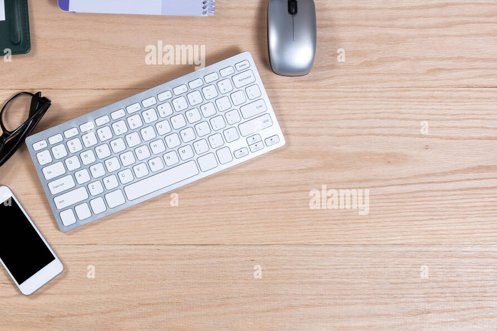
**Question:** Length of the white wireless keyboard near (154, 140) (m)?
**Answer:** 0.280 m

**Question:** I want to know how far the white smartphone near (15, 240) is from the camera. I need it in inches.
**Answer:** 30.2 in

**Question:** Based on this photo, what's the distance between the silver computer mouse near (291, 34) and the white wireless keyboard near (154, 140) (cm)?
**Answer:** 20.1 cm

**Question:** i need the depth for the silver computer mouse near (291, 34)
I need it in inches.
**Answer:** 30.1 in

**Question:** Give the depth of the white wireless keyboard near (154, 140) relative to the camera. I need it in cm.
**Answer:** 77.6 cm

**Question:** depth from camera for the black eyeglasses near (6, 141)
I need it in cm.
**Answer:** 77.7 cm

